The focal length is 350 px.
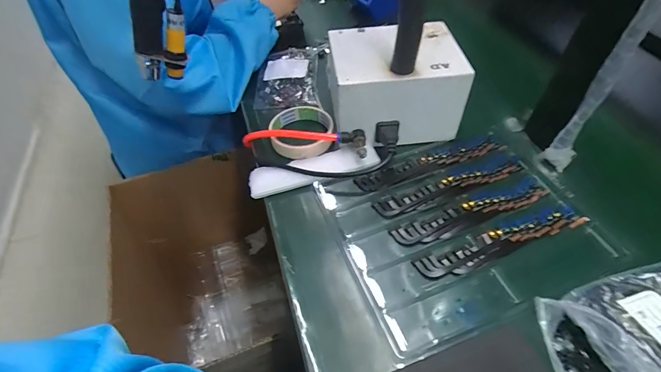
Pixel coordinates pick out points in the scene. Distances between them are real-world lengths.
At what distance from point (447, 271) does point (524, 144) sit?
227mm

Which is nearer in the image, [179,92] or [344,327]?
[344,327]

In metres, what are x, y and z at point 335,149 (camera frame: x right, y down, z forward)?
(0.006, -0.048, 0.465)

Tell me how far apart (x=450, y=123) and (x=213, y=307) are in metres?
0.641

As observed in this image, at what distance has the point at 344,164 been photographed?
0.468m

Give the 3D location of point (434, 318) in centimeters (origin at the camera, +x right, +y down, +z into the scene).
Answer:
(9.6, 12.2, 32.8)

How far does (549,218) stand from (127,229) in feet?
2.665

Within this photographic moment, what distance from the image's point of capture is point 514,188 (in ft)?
1.372

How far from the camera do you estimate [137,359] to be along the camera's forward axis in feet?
0.917

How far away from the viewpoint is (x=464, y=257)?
0.362 metres

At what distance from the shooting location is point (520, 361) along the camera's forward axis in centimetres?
28.2

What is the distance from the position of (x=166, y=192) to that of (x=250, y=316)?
32.7cm

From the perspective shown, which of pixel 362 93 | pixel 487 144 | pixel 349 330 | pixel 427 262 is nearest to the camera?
pixel 349 330

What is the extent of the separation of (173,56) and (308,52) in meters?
0.304

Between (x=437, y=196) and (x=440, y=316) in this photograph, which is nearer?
(x=440, y=316)

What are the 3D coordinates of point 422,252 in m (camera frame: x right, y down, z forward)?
(0.095, 0.069, 0.369)

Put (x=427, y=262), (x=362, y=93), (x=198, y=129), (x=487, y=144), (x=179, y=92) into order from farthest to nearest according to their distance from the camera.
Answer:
(x=198, y=129) > (x=179, y=92) > (x=487, y=144) > (x=362, y=93) > (x=427, y=262)

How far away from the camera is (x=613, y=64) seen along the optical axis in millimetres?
347

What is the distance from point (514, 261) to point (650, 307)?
0.365ft

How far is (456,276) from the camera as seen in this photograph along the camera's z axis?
1.142 ft

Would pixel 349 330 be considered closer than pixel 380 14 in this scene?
Yes

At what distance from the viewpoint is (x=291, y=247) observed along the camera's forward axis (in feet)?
1.275

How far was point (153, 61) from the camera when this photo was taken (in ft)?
1.237
